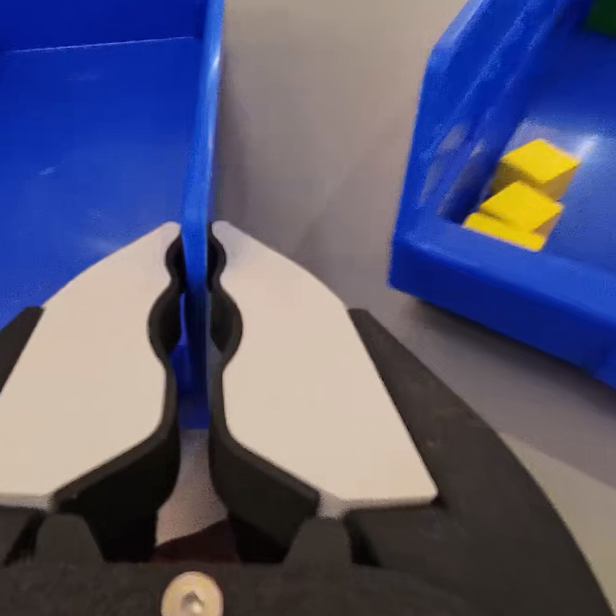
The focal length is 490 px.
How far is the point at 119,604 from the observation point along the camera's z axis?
4.9cm

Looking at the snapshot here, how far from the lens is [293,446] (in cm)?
7.3

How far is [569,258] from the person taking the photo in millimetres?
224

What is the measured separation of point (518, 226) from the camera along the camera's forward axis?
206 mm

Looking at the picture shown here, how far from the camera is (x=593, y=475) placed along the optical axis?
18.0cm

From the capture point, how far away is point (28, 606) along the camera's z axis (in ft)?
0.154

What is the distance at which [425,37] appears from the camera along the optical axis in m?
0.325

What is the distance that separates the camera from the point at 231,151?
0.262 metres
